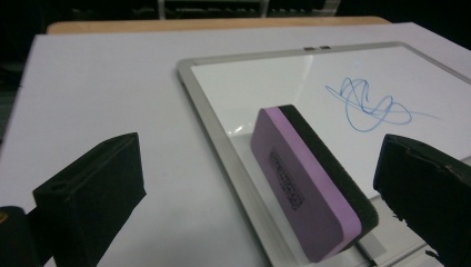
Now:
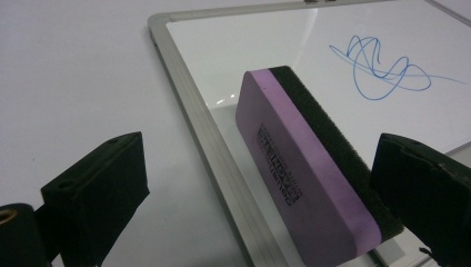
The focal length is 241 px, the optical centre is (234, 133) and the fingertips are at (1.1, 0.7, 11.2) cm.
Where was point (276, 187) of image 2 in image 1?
[284, 197]
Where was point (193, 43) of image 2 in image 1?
[214, 83]
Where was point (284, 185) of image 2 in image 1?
[291, 194]
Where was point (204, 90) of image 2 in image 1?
[224, 121]
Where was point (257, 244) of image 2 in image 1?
[269, 239]
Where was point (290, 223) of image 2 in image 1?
[295, 224]
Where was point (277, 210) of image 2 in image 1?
[285, 216]
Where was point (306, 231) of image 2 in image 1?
[307, 228]
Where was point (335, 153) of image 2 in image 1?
[328, 168]
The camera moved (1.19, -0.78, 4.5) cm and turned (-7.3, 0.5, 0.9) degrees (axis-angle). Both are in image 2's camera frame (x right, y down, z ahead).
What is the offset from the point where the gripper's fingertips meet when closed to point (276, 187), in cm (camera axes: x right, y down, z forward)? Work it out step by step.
Match in image 1: (284, 197)
Lens distortion: small
Corrected for the turn = (284, 197) rotated by (7.3, -0.5, -0.9) degrees = (281, 164)
Parallax in y = 164 - 187 = -23 px
Pixels from centre = 164 - 133 = 31 px
Depth = (focal length * move down - pixels from centre * move ahead) / parallax = (241 * (-0.78) - 31 * 4.5) / (-23) = (-187.98 - 139.5) / (-23) = -327.48 / (-23) = 14.2 cm
Right of the camera = (x - centre x) * depth / focal length = (276 - 234) * 14.2 / 241 = 2.5 cm
Down from the camera = (y - centre y) * depth / focal length = (187 - 133) * 14.2 / 241 = 3.2 cm
From the fingertips = (right, down, depth) - fingertips = (2.5, 3.2, 14.2) - (1.1, 0.7, 11.2) = (1.4, 2.5, 3.0) cm
Is that point where the fingertips would close? no
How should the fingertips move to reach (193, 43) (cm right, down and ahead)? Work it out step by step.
Match in image 1: (214, 83)
Lens distortion: small
Corrected for the turn = (214, 83) rotated by (7.3, -0.5, -0.9) degrees = (210, 50)
Parallax in x = 210 - 193 = 17 px
Pixels from centre = 210 - 234 = -24 px
Depth = (focal length * move right - pixels from centre * move ahead) / parallax = (241 * 1.19 - (-24) * 4.5) / 17 = (286.79 - (-108)) / 17 = 394.79 / 17 = 23.2 cm
Right of the camera = (x - centre x) * depth / focal length = (193 - 234) * 23.2 / 241 = -3.9 cm
Down from the camera = (y - centre y) * depth / focal length = (43 - 133) * 23.2 / 241 = -8.7 cm
From the fingertips = (right, down, depth) - fingertips = (-3.9, -8.7, 23.2) - (1.1, 0.7, 11.2) = (-5.0, -9.4, 12.0) cm
Is that point where the fingertips would close? no
